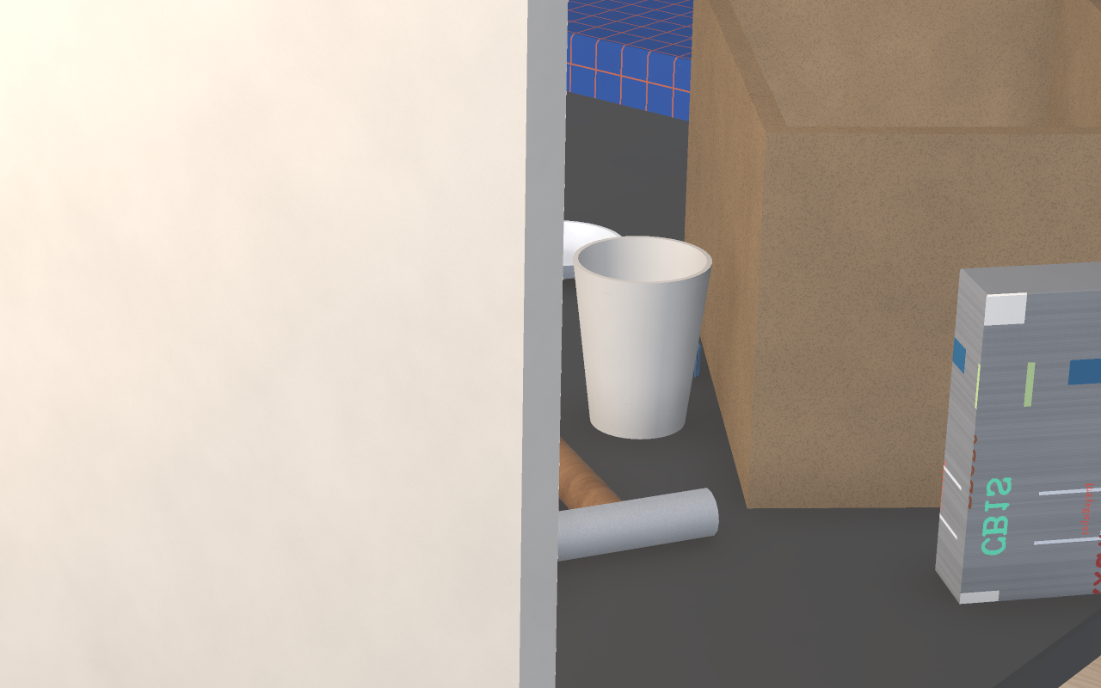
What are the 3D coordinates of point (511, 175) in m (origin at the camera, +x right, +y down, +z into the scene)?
(-0.013, -0.055, 0.800)

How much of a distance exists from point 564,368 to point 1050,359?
414mm

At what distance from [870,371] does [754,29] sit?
380 mm

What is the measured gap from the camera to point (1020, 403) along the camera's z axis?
1241 mm

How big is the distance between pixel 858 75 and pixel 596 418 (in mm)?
350

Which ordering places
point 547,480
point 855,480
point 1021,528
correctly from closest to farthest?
point 547,480 < point 1021,528 < point 855,480

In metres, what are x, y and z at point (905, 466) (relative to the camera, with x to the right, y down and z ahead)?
(0.199, 0.069, 1.378)

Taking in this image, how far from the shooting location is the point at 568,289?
1704mm

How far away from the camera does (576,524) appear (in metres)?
1.308

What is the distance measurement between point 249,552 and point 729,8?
2.335ft

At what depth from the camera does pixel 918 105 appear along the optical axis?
168.3 centimetres

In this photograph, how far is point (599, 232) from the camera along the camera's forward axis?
69.49 inches

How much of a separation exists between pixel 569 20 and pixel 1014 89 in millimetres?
1040

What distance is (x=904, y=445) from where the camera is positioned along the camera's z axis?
1373 millimetres

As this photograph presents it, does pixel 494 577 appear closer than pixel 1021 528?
Yes

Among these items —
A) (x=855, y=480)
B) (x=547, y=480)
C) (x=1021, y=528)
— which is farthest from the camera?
(x=855, y=480)

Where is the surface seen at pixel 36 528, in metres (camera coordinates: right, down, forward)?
(-0.216, 0.078, 1.034)

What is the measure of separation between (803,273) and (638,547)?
17.3cm

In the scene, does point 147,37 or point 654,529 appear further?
point 654,529

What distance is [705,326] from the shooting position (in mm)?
1592

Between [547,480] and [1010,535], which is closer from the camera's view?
[547,480]

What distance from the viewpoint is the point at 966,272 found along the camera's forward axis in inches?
49.03

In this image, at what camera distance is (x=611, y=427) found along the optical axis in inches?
57.95
